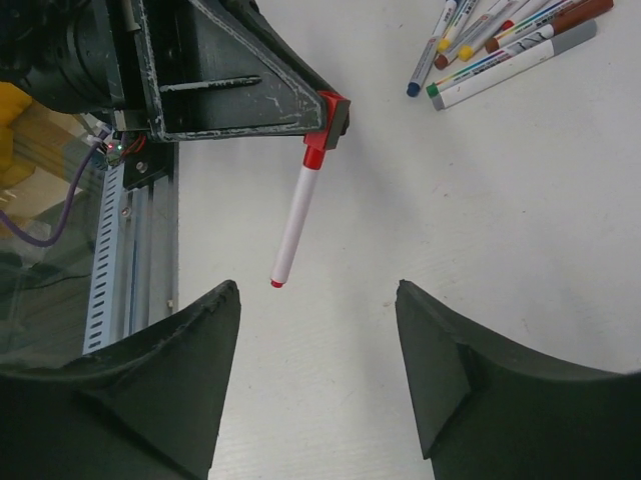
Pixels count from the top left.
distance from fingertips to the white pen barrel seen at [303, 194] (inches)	2.2
